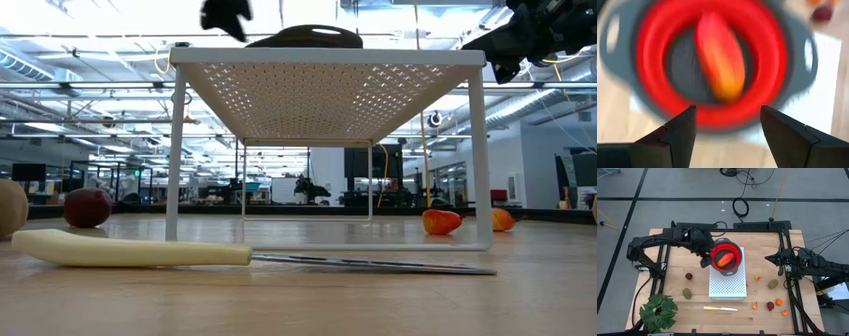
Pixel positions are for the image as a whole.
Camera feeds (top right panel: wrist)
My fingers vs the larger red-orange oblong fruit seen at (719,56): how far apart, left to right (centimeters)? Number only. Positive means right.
-0.3
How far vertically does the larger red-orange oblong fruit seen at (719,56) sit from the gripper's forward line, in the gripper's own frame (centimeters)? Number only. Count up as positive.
2.1
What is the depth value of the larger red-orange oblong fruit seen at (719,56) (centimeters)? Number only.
19.9
